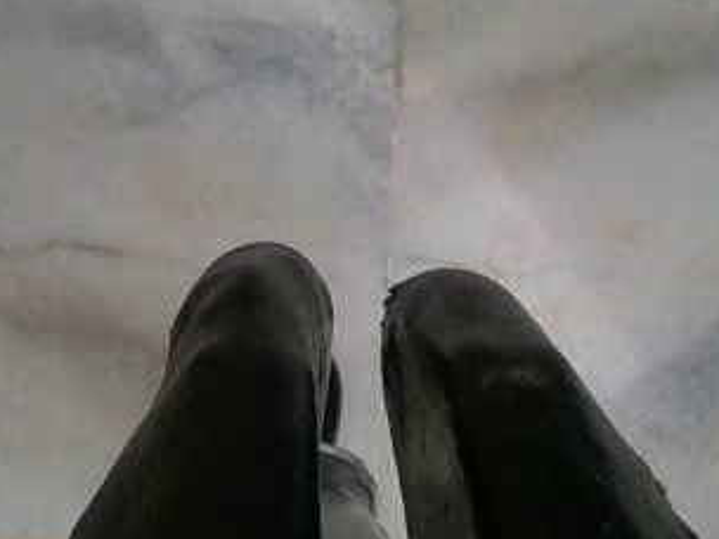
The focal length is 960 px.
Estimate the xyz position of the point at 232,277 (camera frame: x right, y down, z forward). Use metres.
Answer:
(-0.012, 0.001, 0.088)

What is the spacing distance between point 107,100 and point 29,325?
0.16 metres

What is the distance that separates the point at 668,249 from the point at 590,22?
0.16 meters

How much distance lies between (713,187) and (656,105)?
2.68 inches

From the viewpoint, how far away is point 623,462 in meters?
0.07

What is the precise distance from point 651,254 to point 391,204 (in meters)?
0.18

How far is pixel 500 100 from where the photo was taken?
25.40 inches

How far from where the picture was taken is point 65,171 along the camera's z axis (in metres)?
0.63

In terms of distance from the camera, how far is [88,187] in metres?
0.63

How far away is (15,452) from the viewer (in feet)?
2.09

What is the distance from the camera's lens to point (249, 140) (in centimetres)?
63.6

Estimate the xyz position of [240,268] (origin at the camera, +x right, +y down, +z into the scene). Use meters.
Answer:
(-0.012, 0.000, 0.093)

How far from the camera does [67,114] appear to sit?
62.9cm

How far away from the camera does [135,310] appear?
25.05 inches

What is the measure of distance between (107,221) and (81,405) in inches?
4.99

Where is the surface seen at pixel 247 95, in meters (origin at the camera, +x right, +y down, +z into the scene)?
(-0.077, -0.117, 0.635)

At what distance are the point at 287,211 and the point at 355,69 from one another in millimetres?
106

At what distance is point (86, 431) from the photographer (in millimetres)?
638
